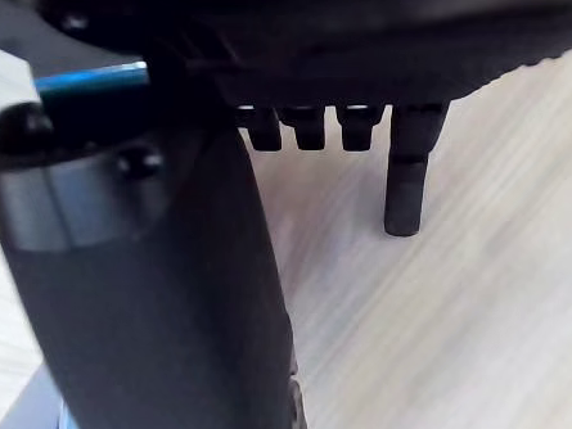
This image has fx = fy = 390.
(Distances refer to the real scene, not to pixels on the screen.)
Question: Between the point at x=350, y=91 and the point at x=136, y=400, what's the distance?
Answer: 0.059 metres

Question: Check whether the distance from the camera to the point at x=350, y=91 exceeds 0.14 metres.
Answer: nope

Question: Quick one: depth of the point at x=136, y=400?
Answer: 0.060 metres

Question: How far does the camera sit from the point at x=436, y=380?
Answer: 0.145 metres

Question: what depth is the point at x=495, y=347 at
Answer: 0.135 metres

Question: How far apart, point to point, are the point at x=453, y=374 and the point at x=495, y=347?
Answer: 0.019 metres

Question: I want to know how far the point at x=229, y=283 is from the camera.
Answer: 0.063 metres

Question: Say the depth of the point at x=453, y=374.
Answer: 0.141 metres

